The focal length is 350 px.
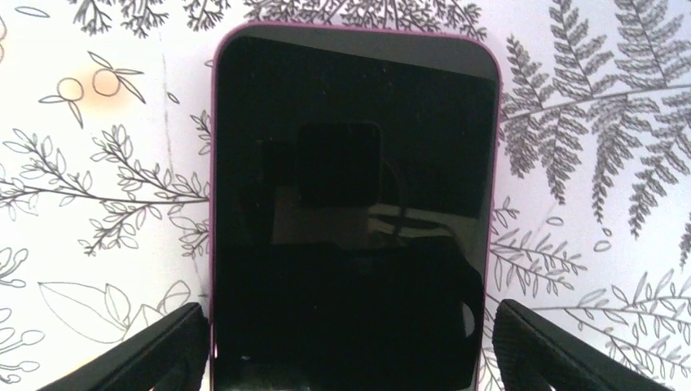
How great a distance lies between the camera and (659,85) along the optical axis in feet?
0.317

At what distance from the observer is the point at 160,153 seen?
9.1 cm

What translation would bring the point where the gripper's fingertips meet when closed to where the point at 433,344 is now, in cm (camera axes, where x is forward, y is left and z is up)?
(0.1, -2.2, -0.7)

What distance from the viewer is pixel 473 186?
0.303 feet

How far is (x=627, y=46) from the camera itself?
0.095 metres

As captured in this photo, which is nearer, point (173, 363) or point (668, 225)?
point (173, 363)

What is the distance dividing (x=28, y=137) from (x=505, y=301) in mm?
129

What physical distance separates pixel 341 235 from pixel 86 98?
74 mm

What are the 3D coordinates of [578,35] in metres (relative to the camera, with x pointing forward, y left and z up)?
(0.094, -0.063, 0.044)

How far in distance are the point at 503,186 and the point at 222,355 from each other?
0.089m

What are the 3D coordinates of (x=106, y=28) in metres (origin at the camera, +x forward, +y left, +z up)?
(0.086, 0.060, 0.042)

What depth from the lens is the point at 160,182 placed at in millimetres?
92

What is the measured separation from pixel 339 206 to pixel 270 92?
3.3 cm

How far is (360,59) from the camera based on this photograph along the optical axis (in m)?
0.086

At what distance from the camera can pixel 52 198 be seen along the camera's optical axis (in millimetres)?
90

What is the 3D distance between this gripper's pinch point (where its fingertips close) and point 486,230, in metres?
0.044

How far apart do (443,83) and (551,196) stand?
4.5cm

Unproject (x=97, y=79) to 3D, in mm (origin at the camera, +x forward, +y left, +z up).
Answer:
(88, 63, 30)

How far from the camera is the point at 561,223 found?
0.100m

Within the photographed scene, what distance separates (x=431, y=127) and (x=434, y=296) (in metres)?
0.045

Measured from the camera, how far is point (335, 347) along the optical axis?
0.304 ft

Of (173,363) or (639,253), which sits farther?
(639,253)

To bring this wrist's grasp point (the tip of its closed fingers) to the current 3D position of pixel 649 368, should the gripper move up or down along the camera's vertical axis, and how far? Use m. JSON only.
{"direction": "down", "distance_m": 0.019}

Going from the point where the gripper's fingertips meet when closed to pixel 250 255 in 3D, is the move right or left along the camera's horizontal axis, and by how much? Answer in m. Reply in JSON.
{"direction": "left", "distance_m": 0.026}
